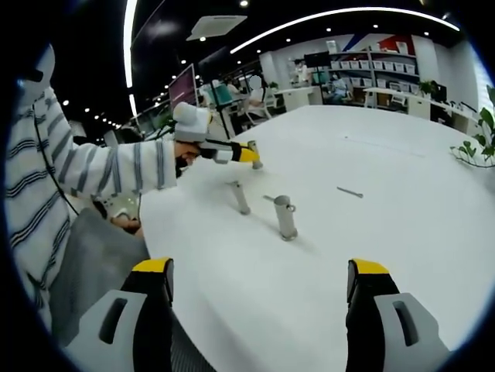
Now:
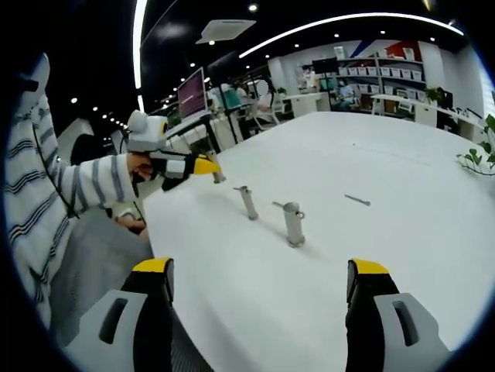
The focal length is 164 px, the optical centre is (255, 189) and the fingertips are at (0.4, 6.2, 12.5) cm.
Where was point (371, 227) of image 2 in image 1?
[365, 220]
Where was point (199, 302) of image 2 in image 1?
[199, 300]
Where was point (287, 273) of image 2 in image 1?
[281, 268]
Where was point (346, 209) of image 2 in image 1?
[339, 202]
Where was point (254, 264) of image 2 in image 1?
[247, 259]
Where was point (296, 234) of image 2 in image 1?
[288, 227]
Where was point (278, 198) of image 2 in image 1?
[269, 192]
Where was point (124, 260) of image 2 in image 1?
[120, 260]
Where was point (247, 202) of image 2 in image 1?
[239, 197]
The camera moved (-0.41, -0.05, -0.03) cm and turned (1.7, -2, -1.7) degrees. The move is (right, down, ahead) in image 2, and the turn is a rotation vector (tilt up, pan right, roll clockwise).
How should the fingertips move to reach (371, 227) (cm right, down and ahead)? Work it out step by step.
Match in image 1: (365, 220)
Lens distortion: too large to triangulate
Depth ≈ 19.3 cm
Right of the camera ≈ 17.1 cm
Down from the camera ≈ 5.6 cm
Offset = (right, down, depth) - fingertips = (17.1, 5.6, 19.3) - (0.4, 6.2, 12.5) = (16.7, -0.6, 6.8) cm
Would the fingertips close on that exact spot? no
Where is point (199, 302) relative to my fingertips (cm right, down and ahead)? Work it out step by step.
Match in image 1: (199, 300)
Lens distortion: too large to triangulate
Depth ≈ 16.6 cm
Right of the camera ≈ -7.2 cm
Down from the camera ≈ 14.6 cm
Offset = (right, down, depth) - fingertips = (-7.2, 14.6, 16.6) - (0.4, 6.2, 12.5) = (-7.6, 8.4, 4.1) cm
Would the fingertips close on that exact spot? no
